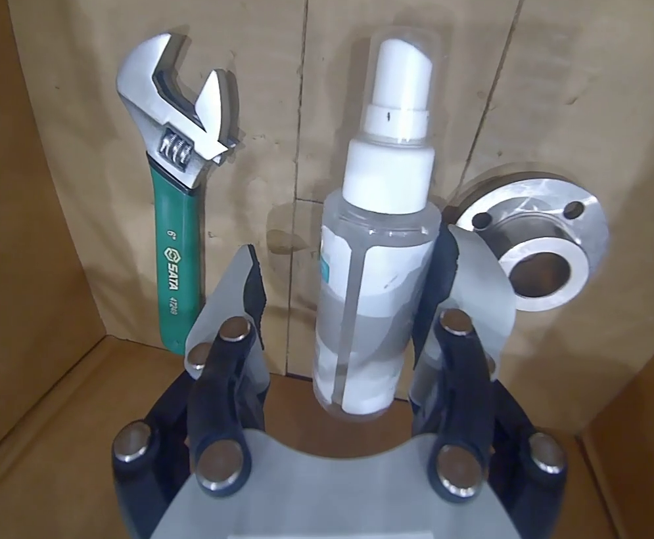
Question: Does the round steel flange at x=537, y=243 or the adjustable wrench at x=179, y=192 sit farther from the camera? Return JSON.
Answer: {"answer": "adjustable wrench"}

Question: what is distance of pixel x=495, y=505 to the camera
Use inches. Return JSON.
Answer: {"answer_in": 2.1}

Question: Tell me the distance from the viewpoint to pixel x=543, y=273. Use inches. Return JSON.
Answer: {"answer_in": 4.4}

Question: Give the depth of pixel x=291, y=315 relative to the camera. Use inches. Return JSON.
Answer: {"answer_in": 6.7}

